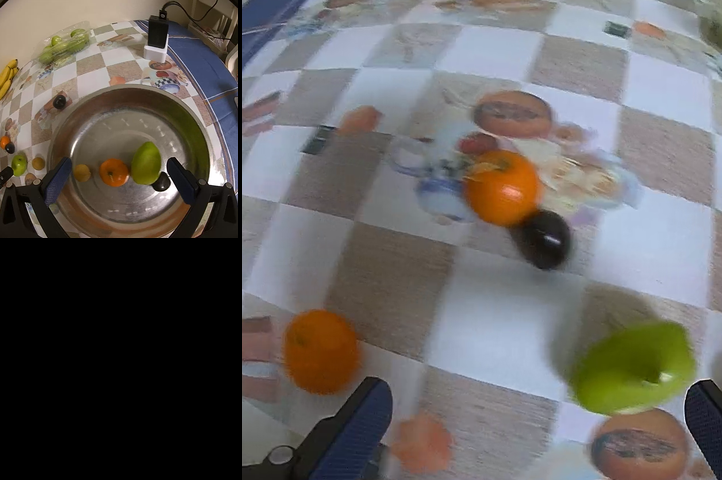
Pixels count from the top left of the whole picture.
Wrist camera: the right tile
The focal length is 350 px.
The dark plum at 545,240 is approximately 2.6 cm in width.
